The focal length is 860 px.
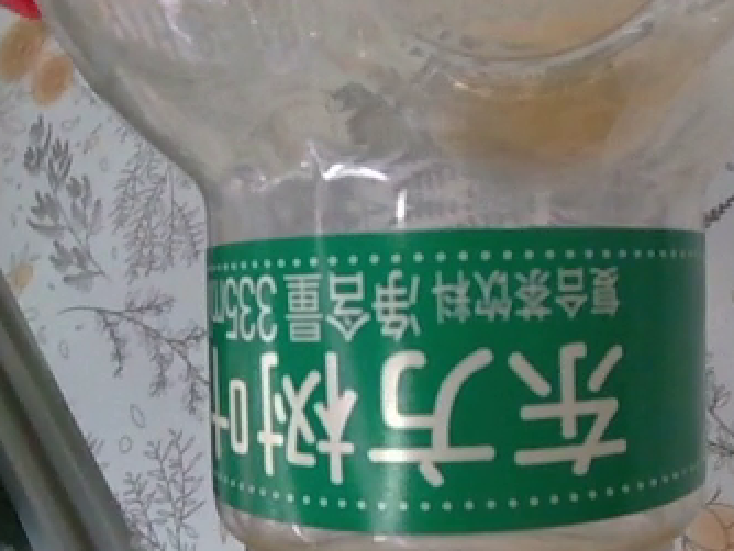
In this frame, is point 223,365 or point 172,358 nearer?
point 223,365

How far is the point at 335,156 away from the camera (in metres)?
0.072

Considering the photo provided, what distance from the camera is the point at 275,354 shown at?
0.067m

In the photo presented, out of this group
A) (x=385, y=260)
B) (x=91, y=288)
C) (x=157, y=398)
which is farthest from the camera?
(x=91, y=288)

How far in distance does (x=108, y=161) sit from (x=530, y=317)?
0.359m

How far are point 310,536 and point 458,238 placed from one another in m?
0.025

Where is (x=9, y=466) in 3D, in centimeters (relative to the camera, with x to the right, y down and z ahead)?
(-14.5, 7.8, 36.1)

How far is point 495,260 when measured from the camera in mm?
62

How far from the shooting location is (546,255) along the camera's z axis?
0.062 metres

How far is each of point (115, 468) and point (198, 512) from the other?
0.151ft

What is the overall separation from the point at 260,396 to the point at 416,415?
0.53 inches

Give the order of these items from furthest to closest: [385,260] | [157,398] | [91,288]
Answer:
1. [91,288]
2. [157,398]
3. [385,260]

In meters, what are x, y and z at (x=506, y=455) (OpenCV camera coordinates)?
(0.010, 0.013, 0.062)

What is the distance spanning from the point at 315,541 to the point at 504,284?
0.080 feet

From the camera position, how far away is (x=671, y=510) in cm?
6.8

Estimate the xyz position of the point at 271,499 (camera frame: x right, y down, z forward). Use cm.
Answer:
(-0.7, 1.8, 6.8)

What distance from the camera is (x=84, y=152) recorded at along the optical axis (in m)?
0.405

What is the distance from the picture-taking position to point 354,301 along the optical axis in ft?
0.207

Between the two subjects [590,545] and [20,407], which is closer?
[590,545]

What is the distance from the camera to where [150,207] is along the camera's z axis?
1.213 ft

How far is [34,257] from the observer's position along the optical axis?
0.398m

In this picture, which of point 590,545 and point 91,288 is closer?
point 590,545
